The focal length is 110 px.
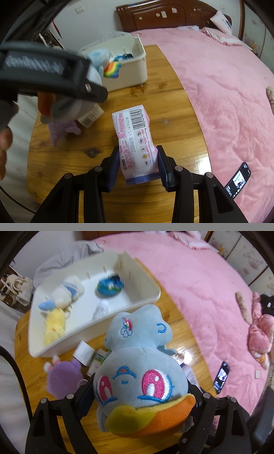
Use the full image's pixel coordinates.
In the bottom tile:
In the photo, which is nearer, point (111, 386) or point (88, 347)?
point (111, 386)

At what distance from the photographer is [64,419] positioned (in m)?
0.04

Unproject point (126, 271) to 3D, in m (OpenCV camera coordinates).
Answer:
(-0.025, -0.199, 0.233)

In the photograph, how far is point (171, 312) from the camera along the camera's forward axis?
239 mm

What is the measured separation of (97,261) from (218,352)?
0.48 m

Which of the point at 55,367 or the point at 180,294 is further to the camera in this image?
the point at 180,294

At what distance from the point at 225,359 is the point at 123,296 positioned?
0.41 meters

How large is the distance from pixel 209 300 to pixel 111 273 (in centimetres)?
39.7

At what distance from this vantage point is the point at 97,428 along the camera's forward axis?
0.568 feet

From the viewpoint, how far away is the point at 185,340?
0.730 ft

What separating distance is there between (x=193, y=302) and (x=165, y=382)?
379 millimetres

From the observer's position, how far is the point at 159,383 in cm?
6.8

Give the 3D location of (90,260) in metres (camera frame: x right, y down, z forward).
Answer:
(-0.119, -0.221, 0.188)

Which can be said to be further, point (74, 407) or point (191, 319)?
point (191, 319)

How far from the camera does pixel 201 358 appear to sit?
0.694 feet

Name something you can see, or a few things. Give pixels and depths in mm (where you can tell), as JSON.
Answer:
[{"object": "light-blue plush pony", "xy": [137, 368], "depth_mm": 72}, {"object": "white bin", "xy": [142, 287]}, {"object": "yellow plush", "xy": [53, 327], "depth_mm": 169}, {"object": "wooden bench", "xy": [173, 326]}, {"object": "white-and-blue plush", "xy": [68, 291]}, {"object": "purple plush", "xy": [63, 380], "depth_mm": 160}]

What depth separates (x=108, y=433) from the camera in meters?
0.17

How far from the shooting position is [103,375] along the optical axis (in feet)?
0.27
